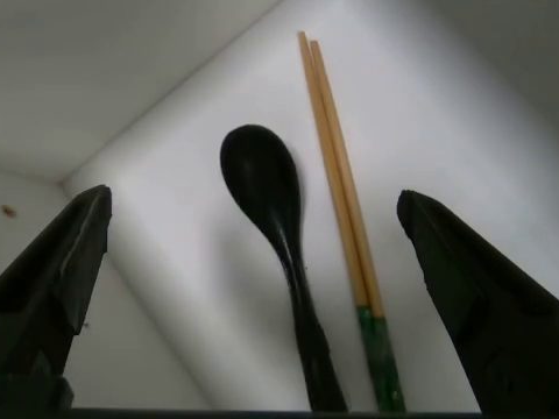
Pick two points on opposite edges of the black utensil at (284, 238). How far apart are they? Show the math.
Real span: about 13.5 cm
Edges: (242, 126), (329, 354)
Apparent span = sqrt((329 - 242)^2 + (354 - 126)^2) = 244 px
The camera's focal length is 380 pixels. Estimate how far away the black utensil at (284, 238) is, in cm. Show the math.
Depth = focal length * real span / apparent span = 380 * 13.5 / 244 = 21.0 cm
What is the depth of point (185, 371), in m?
0.227
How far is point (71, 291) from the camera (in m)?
0.090
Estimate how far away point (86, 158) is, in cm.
24.9
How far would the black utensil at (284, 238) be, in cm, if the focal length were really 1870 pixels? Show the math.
Depth = focal length * real span / apparent span = 1870 * 13.5 / 244 = 103.5 cm
